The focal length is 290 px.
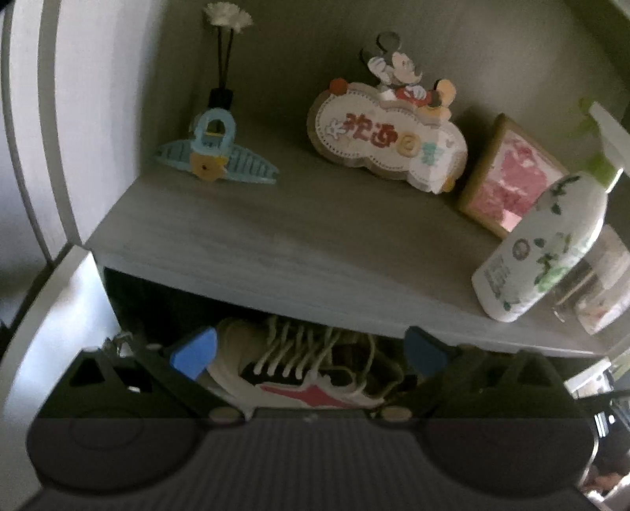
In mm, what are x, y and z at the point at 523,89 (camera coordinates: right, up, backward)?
(329, 268, -308)

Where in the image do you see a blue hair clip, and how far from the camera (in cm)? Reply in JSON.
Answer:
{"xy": [215, 155], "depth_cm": 21.6}

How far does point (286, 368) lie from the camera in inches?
12.01

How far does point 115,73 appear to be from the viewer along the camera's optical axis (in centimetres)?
12.7

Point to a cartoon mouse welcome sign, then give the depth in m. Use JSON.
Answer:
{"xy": [386, 138], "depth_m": 0.310}

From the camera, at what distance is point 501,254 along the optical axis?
0.762ft

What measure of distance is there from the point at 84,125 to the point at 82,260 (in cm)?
8.6

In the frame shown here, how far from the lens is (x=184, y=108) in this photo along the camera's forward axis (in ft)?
0.828

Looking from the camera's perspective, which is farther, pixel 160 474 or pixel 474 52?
pixel 474 52

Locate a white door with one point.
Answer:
(51, 322)

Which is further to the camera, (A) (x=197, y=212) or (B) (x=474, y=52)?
(B) (x=474, y=52)

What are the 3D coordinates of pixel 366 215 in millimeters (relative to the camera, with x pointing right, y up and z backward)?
(51, 43, -276)

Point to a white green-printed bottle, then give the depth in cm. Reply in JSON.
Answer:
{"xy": [543, 244], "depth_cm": 18.8}

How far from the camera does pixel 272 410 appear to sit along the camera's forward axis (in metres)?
0.062

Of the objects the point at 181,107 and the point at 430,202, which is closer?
the point at 181,107

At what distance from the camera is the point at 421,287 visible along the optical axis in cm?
23.4

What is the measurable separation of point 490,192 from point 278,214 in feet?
0.897

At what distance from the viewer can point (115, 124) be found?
154 millimetres

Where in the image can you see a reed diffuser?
(225,67)

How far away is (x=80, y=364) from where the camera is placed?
66mm

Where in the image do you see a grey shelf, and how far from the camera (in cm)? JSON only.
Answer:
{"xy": [276, 252], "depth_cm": 21.0}

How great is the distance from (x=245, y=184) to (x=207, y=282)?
0.112 m

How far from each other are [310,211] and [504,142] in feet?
0.890
